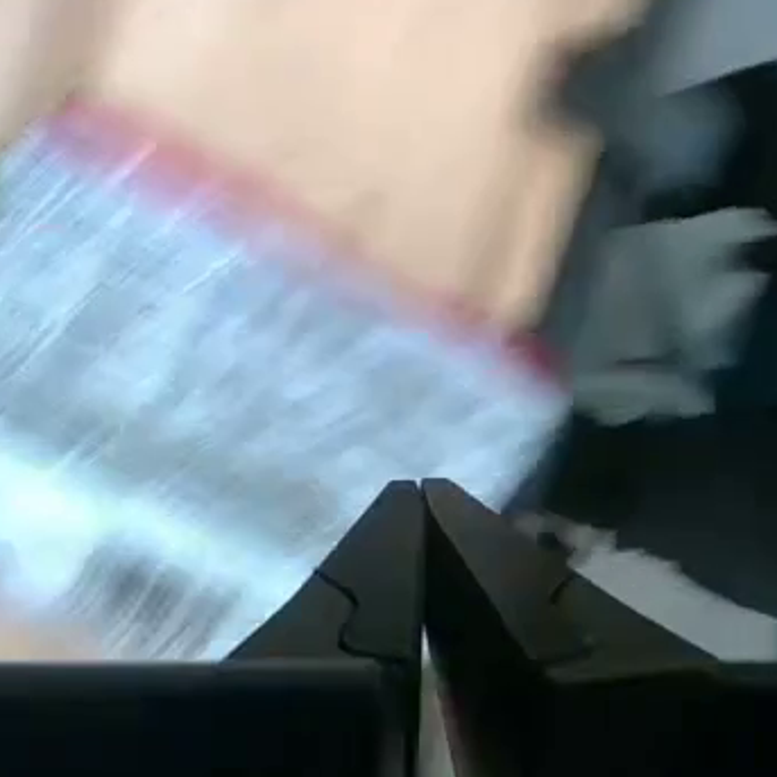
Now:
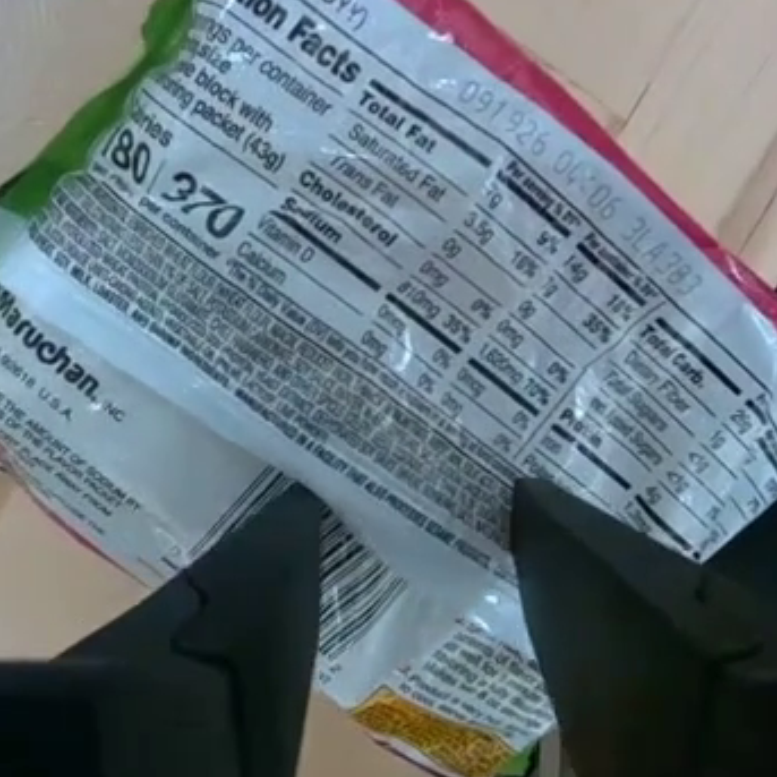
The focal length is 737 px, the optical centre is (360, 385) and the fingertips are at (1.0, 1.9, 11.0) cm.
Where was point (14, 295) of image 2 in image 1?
out of view
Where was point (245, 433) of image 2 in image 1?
[97, 483]
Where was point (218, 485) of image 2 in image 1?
[86, 526]
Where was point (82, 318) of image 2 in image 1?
out of view
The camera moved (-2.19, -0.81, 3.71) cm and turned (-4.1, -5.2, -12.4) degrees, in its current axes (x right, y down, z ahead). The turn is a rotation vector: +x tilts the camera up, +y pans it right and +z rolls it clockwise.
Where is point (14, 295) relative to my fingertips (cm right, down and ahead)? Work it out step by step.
Same point in image 1: out of view, so can't triangulate
Depth ≈ 10.3 cm
Right of the camera = (x - centre x) * depth / focal length = (14 - 360) * 10.3 / 737 = -4.8 cm
Down from the camera = (y - centre y) * depth / focal length = (295 - 385) * 10.3 / 737 = -1.3 cm
Offset = (right, down, depth) - fingertips = (-4.8, -1.3, 10.3) - (1.0, 1.9, 11.0) = (-5.8, -3.2, -0.7) cm
Would the fingertips close on that exact spot? no
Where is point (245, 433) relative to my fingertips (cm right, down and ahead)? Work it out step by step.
Same point in image 1: (97, 483)
Lens distortion: small
With the camera's turn undone = (97, 483) rotated by (4.1, 5.2, 12.4) degrees = (162, 378)
Disparity in x = 162 - 245 = -83 px
Pixels from centre = 162 - 360 = -198 px
Depth = (focal length * move right - pixels from centre * move ahead) / disparity = (737 * (-2.19) - (-198) * 3.71) / (-83) = (-1614.03 - (-734.58)) / (-83) = -879.45 / (-83) = 10.6 cm
Right of the camera = (x - centre x) * depth / focal length = (245 - 360) * 10.6 / 737 = -1.7 cm
Down from the camera = (y - centre y) * depth / focal length = (433 - 385) * 10.6 / 737 = 0.7 cm
Offset = (right, down, depth) - fingertips = (-1.7, 0.7, 10.6) - (1.0, 1.9, 11.0) = (-2.7, -1.2, -0.4) cm
Would the fingertips close on that exact spot? maybe
